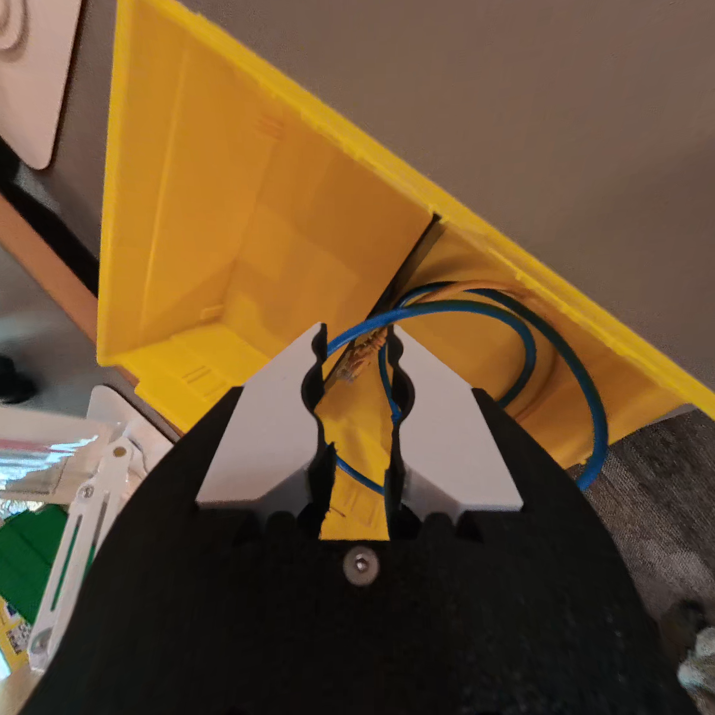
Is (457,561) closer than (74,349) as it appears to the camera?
Yes

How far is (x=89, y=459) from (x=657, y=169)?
0.531 meters

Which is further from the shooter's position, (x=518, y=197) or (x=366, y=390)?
(x=366, y=390)

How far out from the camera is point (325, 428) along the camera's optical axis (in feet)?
0.909

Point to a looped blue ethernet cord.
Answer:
(561,348)

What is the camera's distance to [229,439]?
75 millimetres

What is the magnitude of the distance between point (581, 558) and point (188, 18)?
0.208 metres

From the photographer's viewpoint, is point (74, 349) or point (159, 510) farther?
point (74, 349)

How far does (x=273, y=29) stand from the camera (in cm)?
18.8

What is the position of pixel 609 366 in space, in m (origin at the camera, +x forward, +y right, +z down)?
(0.182, 0.152, 0.006)

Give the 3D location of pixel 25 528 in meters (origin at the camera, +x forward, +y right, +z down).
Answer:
(0.452, -0.500, 0.258)

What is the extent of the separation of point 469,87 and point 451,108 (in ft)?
0.040

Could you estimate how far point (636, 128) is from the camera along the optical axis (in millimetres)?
151

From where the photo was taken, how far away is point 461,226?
0.360 ft

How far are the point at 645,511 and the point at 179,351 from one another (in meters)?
1.300

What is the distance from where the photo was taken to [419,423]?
81 mm

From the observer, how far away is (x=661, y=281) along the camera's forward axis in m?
0.171

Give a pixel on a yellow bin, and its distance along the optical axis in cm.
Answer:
(247, 216), 23.6 cm

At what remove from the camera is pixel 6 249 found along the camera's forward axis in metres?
0.261
